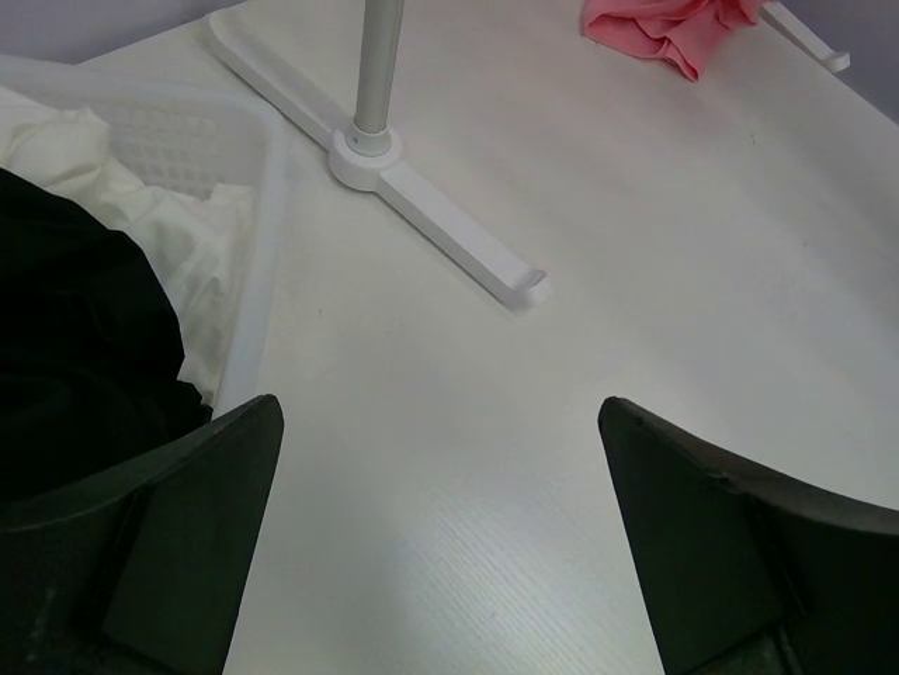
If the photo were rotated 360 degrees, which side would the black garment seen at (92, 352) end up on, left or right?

left

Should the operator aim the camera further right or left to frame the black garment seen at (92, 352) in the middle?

left

